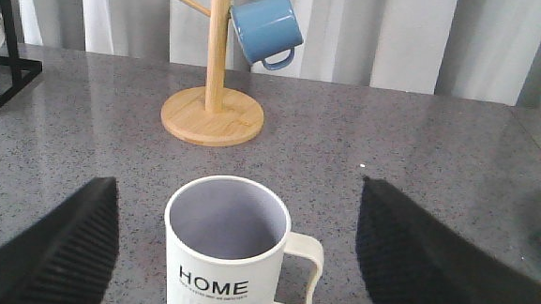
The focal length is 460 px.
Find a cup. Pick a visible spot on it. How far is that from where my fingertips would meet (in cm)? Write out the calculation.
Where the fingertips would meet: pixel (247, 226), depth: about 11.7 cm
Cup: pixel (227, 272), depth: about 27.5 cm
Ahead = object depth - fingertip depth = 27.5 - 11.7 = 15.8 cm
Right of the fingertips: about -1.1 cm
Down from the fingertips: about 7.0 cm
Straight-line distance = sqrt(ahead^2 + right^2 + down^2) = sqrt(15.8^2 + (-1.1)^2 + 7.0^2) = 17.3 cm
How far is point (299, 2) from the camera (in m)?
0.662
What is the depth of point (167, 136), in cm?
55.1
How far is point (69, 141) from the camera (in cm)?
52.7
